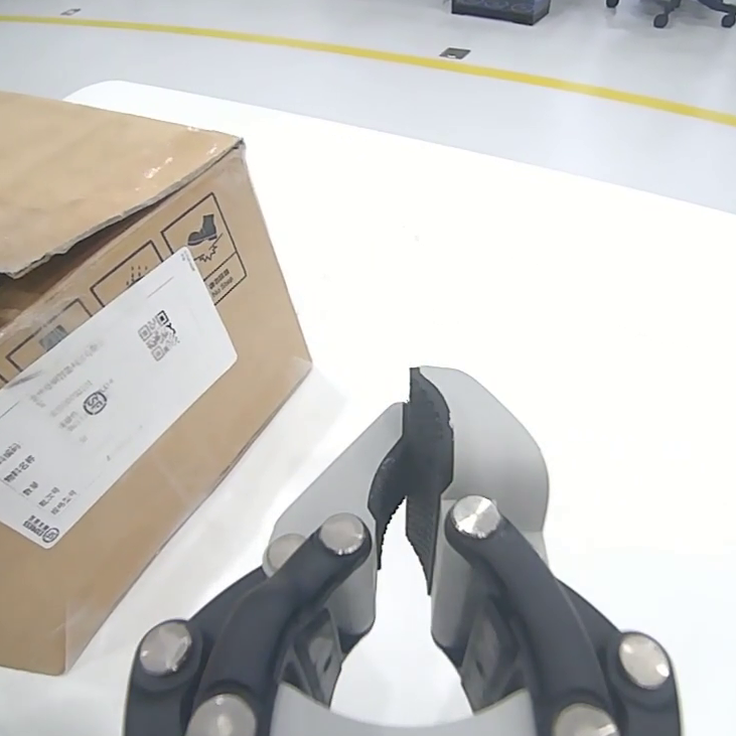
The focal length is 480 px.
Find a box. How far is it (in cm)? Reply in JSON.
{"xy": [5, 434], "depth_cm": 17.8}
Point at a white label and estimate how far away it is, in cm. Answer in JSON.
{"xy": [63, 430], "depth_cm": 19.9}
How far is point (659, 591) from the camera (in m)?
0.254
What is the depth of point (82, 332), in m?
0.190
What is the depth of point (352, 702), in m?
0.235
